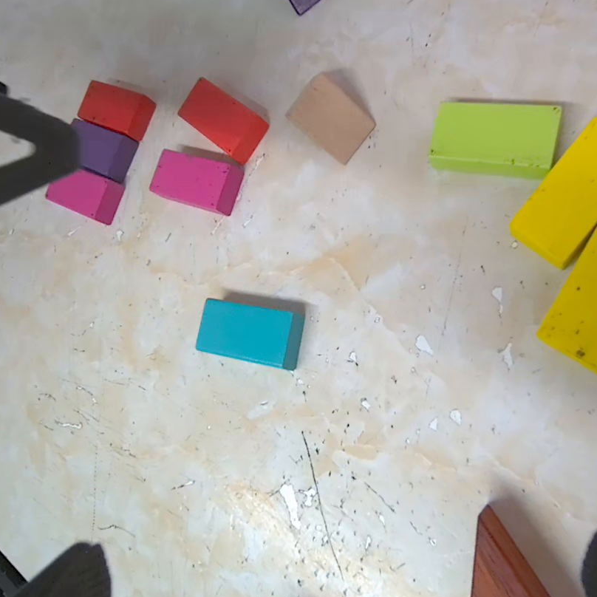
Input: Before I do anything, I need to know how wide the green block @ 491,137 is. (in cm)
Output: Looks like 3.4cm.
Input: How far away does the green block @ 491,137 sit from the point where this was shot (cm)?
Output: About 24.6cm.
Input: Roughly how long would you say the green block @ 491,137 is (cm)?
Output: 5.9cm, roughly.
